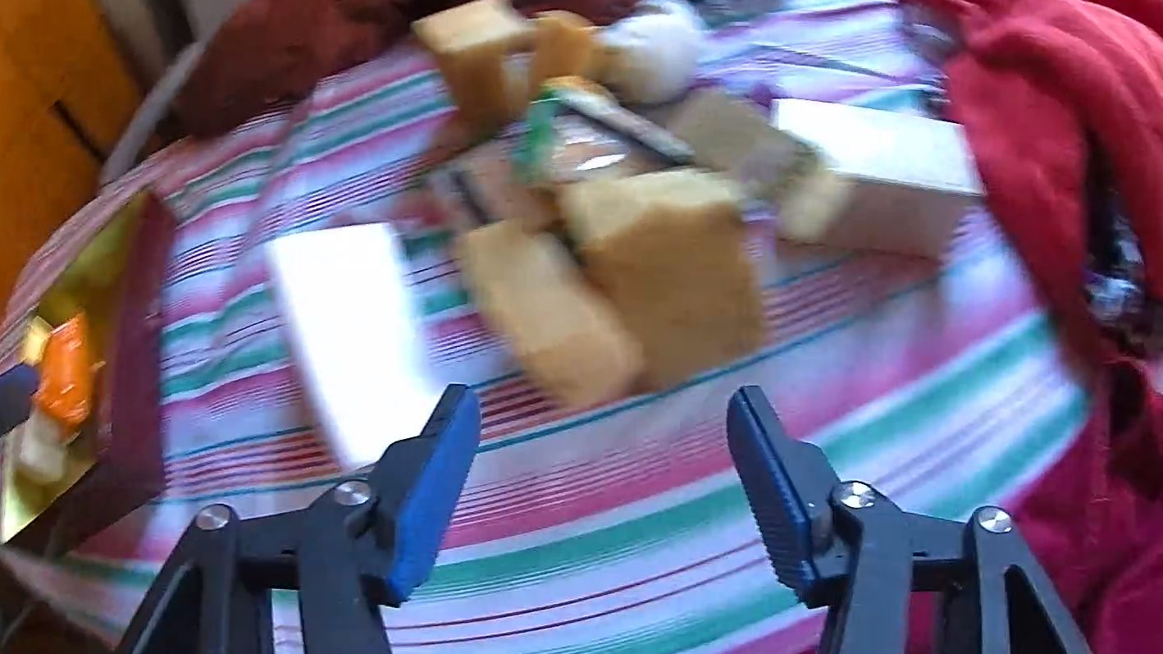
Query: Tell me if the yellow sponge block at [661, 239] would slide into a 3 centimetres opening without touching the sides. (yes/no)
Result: No
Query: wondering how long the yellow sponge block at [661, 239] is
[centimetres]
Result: My estimate is 8.2 centimetres.
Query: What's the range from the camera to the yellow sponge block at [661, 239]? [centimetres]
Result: The yellow sponge block at [661, 239] sits about 17.1 centimetres away.
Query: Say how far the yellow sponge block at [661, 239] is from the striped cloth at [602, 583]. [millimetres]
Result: 131 millimetres or so.
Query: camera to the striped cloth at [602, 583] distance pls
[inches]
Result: I'd say 6.4 inches.
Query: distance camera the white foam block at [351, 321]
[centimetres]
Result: It's about 18.2 centimetres away.
